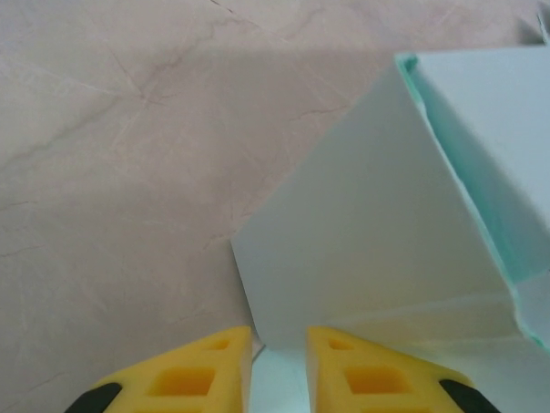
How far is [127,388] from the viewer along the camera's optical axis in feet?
0.203

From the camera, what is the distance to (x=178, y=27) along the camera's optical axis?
0.165 metres

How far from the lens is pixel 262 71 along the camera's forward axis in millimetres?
177

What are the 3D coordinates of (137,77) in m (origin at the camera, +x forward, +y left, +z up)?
(0.150, 0.057, 0.054)

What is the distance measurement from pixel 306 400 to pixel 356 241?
86mm

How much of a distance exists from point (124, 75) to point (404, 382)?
148mm

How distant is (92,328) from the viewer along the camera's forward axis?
0.382 feet

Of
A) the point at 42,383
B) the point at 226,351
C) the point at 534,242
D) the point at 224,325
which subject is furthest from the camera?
the point at 224,325

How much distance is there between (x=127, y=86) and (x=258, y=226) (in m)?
0.082

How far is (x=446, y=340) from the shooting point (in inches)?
2.67

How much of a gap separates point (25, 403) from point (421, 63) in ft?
0.445

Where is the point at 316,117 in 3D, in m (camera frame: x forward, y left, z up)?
(0.181, -0.021, 0.045)

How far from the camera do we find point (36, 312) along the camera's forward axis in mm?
112

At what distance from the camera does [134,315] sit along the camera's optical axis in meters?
0.122

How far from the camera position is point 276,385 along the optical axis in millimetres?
133

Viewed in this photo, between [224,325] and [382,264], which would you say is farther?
[224,325]

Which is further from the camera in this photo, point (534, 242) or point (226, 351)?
point (226, 351)

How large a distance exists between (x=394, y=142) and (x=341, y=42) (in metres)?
0.161

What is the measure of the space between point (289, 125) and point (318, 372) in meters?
0.123

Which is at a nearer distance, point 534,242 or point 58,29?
point 534,242

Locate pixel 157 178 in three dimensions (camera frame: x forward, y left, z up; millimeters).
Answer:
(140, 46, 11)

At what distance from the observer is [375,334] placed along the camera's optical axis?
8.2cm

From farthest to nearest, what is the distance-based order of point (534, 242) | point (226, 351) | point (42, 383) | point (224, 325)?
point (224, 325)
point (42, 383)
point (226, 351)
point (534, 242)
